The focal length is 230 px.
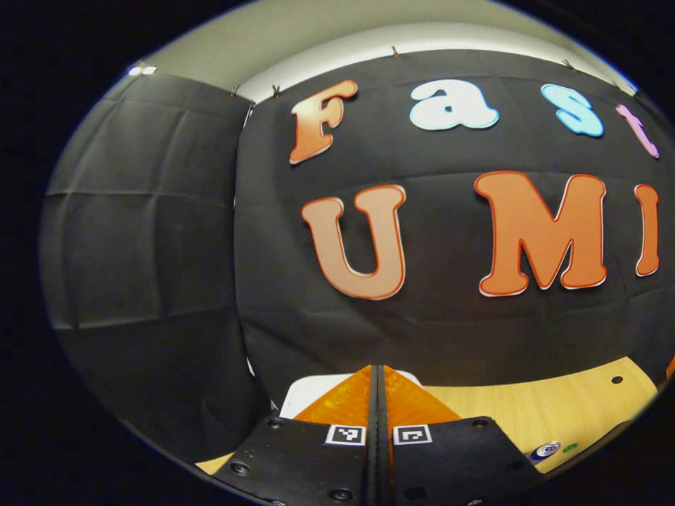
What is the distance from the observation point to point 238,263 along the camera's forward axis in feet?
2.661

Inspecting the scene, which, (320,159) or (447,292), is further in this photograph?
(320,159)

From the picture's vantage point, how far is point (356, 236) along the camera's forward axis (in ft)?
2.072

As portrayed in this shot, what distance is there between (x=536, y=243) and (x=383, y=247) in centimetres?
39.0

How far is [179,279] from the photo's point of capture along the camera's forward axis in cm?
61.0

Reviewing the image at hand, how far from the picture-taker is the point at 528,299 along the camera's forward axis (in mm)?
397

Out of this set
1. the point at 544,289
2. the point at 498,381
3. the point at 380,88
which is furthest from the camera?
the point at 380,88

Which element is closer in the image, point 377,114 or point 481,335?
point 481,335

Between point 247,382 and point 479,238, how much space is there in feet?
3.298

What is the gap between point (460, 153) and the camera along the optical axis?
45.9 centimetres

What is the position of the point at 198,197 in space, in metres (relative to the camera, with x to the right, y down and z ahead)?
(-0.520, -0.226, 0.694)

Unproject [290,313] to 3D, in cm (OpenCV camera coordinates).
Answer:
(-16.6, 23.5, 74.2)

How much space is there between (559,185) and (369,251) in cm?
56.1

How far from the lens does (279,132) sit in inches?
32.28

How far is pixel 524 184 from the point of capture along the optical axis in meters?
0.370

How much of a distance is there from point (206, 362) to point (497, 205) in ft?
3.425

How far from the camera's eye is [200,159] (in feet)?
2.257

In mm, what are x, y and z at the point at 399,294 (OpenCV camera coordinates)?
(160, 126, 567)

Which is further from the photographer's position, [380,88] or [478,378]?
[380,88]

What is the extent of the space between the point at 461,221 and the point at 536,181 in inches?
9.45

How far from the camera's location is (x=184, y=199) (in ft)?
2.100

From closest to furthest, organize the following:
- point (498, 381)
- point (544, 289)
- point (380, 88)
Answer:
point (544, 289) → point (498, 381) → point (380, 88)

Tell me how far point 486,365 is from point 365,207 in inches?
24.84
